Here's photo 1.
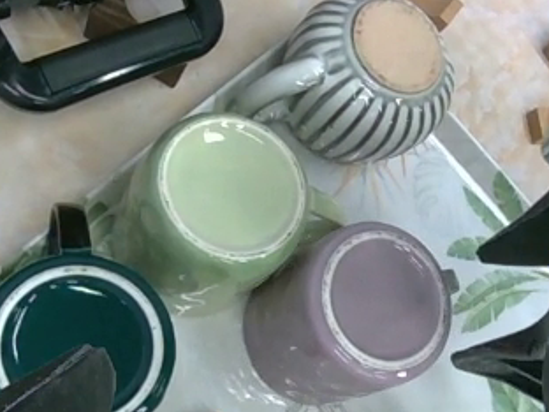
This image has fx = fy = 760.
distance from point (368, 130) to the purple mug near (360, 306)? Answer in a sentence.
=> A straight line from point (368, 130) to the purple mug near (360, 306) would be 4.6 inches long.
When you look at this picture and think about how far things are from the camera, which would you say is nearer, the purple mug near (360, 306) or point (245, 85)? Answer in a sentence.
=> Checking the purple mug near (360, 306) against point (245, 85), the one with less depth is the purple mug near (360, 306).
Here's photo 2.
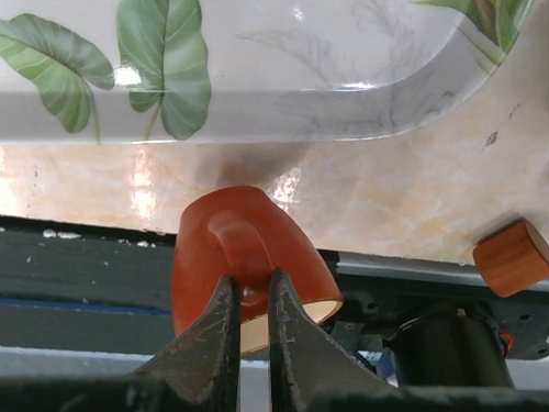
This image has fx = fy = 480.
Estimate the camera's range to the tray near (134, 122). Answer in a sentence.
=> The tray near (134, 122) has a depth from the camera of 6.7 inches.
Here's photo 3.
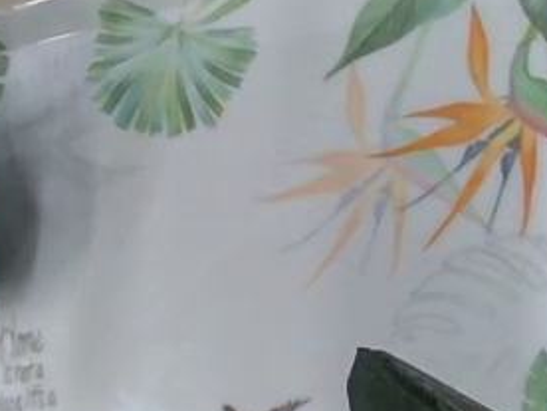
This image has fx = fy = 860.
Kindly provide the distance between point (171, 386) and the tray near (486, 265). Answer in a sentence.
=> Going straight from point (171, 386) to the tray near (486, 265) covers 4.6 inches.
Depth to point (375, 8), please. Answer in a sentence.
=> Point (375, 8) sits 12.3 inches from the camera.
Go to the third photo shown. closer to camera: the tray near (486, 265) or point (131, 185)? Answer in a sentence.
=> Of the two, the tray near (486, 265) and point (131, 185), the one nearest the camera is the tray near (486, 265).
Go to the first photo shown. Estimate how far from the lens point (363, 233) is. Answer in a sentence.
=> Looking through the camera, point (363, 233) is about 14.7 inches away.
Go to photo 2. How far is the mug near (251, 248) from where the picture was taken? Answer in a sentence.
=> The distance between the lens and the mug near (251, 248) is 5.8 inches.
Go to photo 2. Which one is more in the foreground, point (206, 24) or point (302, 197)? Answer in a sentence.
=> Looking at point (206, 24) and point (302, 197), what sits nearer the lens is point (206, 24).
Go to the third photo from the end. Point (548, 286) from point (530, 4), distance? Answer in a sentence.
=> The real-world distance between point (548, 286) and point (530, 4) is approximately 9.2 inches.
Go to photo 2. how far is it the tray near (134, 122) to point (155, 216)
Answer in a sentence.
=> From the tray near (134, 122) to point (155, 216) it is 2.7 inches.
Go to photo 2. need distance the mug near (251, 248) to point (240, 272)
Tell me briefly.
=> Straight-line distance, the mug near (251, 248) to point (240, 272): 0.4 inches.
